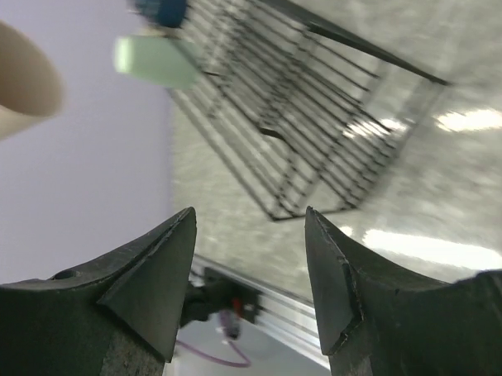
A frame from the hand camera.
approach-axis distance from the fingertips to the beige cup at pixel (25, 82) (centimetres) = 15.6
L/R of the beige cup at pixel (25, 82) w.r.t. gripper = left
